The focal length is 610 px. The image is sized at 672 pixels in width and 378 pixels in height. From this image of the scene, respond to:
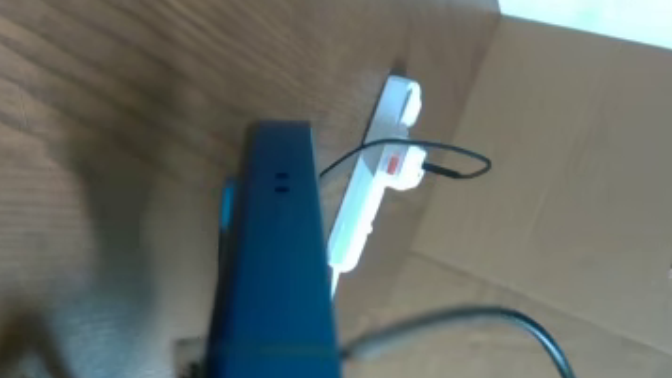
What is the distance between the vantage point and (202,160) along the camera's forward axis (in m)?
0.369

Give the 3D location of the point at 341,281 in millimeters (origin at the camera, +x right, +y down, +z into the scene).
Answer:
(5, 113, 749)

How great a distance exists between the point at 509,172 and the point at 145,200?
0.788 meters

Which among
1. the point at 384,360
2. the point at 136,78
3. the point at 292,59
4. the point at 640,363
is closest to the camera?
the point at 136,78

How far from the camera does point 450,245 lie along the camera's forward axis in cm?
103.7

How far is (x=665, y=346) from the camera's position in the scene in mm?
924

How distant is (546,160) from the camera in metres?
1.004

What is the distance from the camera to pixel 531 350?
0.973m

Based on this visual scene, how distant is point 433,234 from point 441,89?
28.0cm

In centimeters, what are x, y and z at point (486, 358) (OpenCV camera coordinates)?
(23.7, 27.1, 99.0)

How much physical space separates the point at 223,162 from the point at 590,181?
0.744m

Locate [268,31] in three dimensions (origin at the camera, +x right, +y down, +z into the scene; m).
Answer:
(-0.044, -0.100, 0.391)

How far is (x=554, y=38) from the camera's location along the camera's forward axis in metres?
1.017

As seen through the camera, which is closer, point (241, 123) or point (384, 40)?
point (241, 123)

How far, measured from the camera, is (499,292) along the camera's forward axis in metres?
1.005

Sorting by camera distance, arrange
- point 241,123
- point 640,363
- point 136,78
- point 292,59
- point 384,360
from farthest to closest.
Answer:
point 384,360 → point 640,363 → point 292,59 → point 241,123 → point 136,78

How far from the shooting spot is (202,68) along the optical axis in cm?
33.8

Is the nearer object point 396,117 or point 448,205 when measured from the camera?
point 396,117

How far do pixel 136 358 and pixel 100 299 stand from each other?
73 mm

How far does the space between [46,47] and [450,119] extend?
0.807 metres

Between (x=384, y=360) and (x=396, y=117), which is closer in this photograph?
(x=396, y=117)

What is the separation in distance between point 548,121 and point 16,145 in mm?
902

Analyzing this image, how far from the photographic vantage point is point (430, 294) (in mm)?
1038
